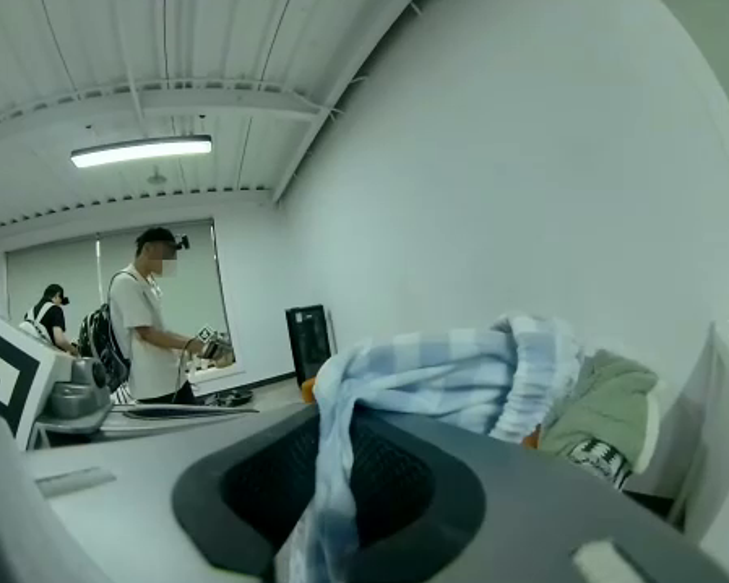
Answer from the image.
[request] Would you say the cloth at (444,372) lies more than 70 mm from where the camera is?
[reply] yep
[request] Would you say the surface at (338,234) lies more than 4000 mm from where the camera is?
[reply] nope
[request] Would you say the surface at (478,112) lies more than 2000 mm from where the camera is?
[reply] nope
